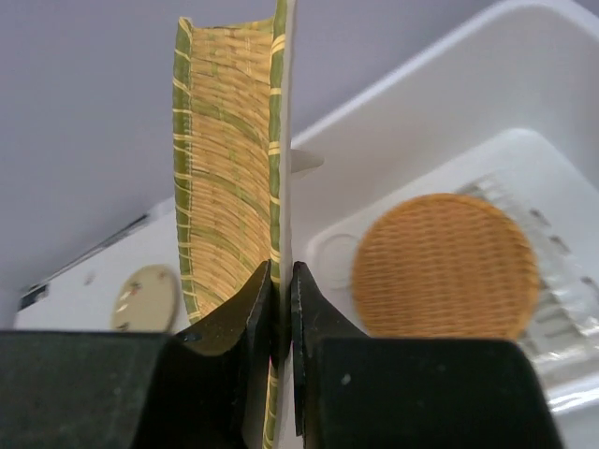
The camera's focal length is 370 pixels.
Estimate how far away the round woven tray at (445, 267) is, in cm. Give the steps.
Real span ≈ 16.9 cm
Opposite edges: (354, 264), (536, 266)
Apparent span = √((536 - 354)² + (266 - 264)²) = 182 px
Distance from the camera = focal length · real span / apparent span = 370 · 16.9 / 182 = 34.4 cm
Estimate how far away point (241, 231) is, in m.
0.22
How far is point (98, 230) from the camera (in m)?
0.77
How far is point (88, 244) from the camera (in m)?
0.81
